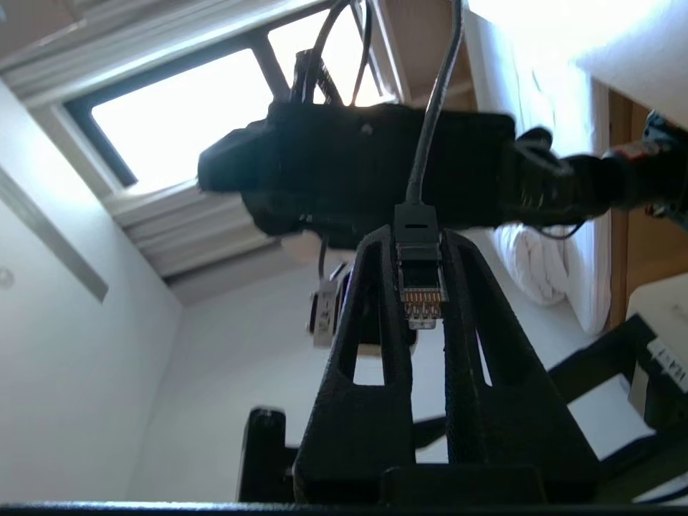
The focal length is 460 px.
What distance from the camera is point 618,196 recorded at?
0.57 metres

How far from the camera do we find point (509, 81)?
2.11 meters

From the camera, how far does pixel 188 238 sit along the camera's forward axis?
11.275 ft

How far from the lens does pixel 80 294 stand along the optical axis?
2.74 meters

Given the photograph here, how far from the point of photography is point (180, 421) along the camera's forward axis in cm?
289.0

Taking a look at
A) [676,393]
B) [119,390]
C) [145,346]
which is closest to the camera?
[676,393]

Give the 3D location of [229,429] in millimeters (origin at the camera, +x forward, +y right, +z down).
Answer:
(2722, -657, 990)

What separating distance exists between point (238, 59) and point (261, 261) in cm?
144.3

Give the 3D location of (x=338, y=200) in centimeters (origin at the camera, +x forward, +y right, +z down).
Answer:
(20.9, -0.2, -2.6)

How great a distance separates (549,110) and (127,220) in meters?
2.78

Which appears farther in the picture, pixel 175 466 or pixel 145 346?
pixel 145 346

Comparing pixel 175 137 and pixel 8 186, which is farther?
pixel 175 137

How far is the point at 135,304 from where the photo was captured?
124.73 inches

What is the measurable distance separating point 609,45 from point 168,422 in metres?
3.03

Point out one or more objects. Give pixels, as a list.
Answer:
- plug [420, 294]

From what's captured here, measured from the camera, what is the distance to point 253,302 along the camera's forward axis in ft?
11.65

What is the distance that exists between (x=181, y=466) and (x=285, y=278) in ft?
4.86

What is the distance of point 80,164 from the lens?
9.931ft
